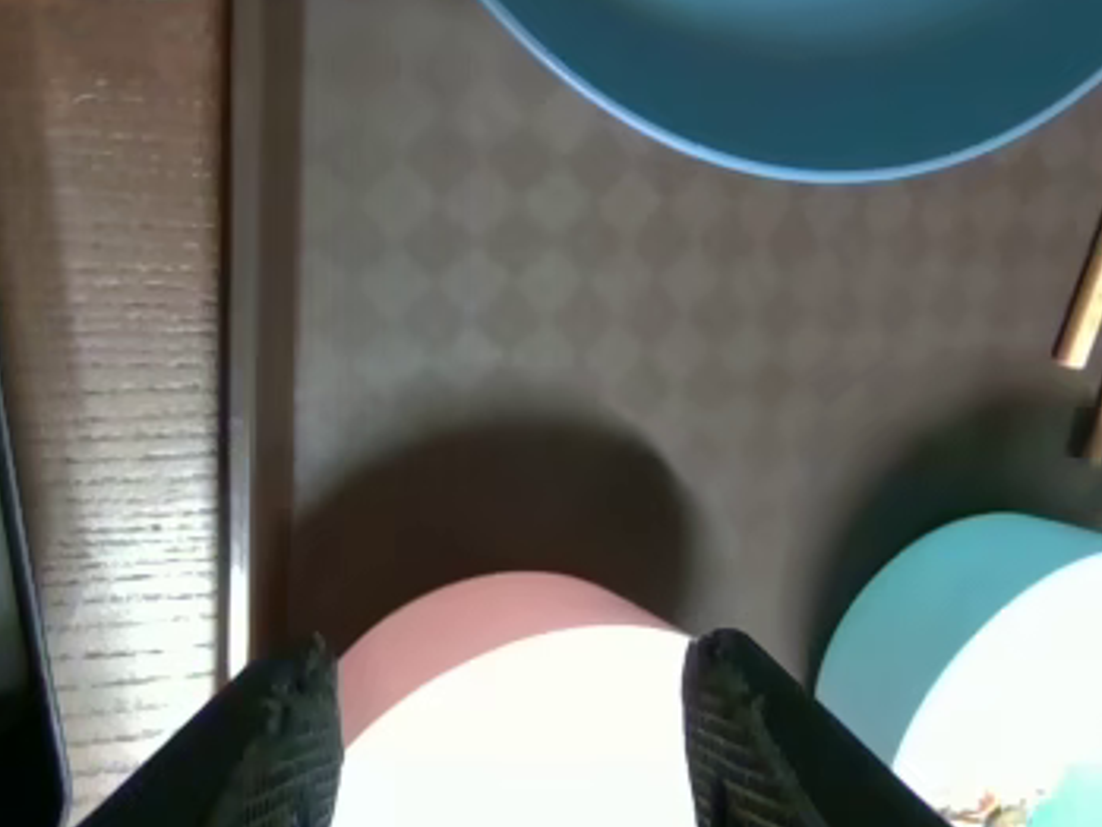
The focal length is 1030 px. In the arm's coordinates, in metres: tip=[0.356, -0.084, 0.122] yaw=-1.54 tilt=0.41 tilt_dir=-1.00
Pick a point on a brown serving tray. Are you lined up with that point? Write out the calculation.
Brown serving tray: at (633, 367)
Going straight down, the gripper lands at: (281, 338)
Gap right in the image ≈ 0.081 m
Gap up in the image ≈ -0.013 m
Image right, in the arm's axes = (cos(yaw), sin(yaw)) = (cos(-1.54), sin(-1.54)) = (0.031, -1.000)
Image up, in the arm's axes = (-sin(yaw), cos(yaw)) = (1.000, 0.031)
Move = gap right × image right + gap up × image up = 0.081 × (0.031, -1.000) + (-0.013) × (1.000, 0.031) = (-0.010, -0.081) m
New position = tip + move = (0.356, -0.084) + (-0.010, -0.081) = (0.346, -0.165) m
Length of the move = √((-0.010)² + (-0.081)²) = 0.082 m
Lined up (within 0.02 m)? 0.082 ≥ 0.02, so no
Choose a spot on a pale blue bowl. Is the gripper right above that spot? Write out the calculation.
Pale blue bowl: at (1075, 620)
Going straight down, the gripper lands at: (281, 338)
Gap right in the image ≈ 0.216 m
Gap up in the image ≈ -0.097 m
Image right, in the arm's axes = (cos(yaw), sin(yaw)) = (cos(-1.54), sin(-1.54)) = (0.031, -1.000)
Image up, in the arm's axes = (-sin(yaw), cos(yaw)) = (1.000, 0.031)
Move = gap right × image right + gap up × image up = 0.216 × (0.031, -1.000) + (-0.097) × (1.000, 0.031) = (-0.090, -0.219) m
New position = tip + move = (0.356, -0.084) + (-0.090, -0.219) = (0.266, -0.303) m
Length of the move = √((-0.090)² + (-0.219)²) = 0.237 m
Lined up (within 0.02 m)? 0.237 ≥ 0.02, so no
